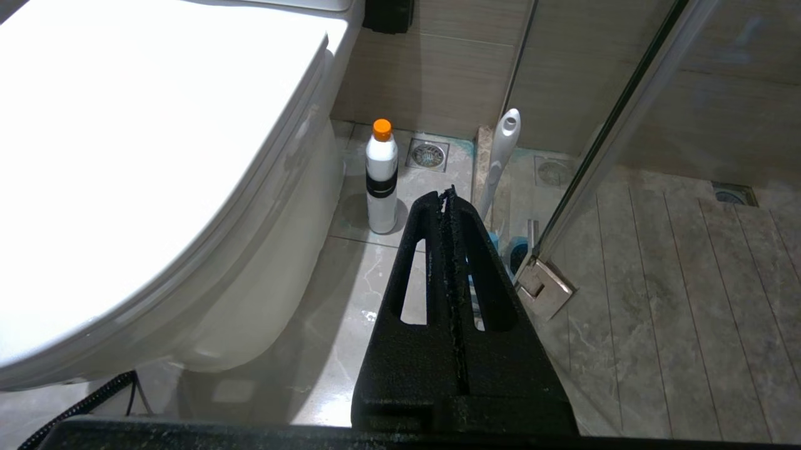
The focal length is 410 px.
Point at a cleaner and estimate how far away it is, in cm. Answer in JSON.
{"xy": [382, 177], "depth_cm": 74.1}
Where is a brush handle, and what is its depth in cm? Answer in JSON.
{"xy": [500, 155], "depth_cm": 49.3}
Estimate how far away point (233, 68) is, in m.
0.483
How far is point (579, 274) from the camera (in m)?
0.446
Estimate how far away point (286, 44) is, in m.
0.518
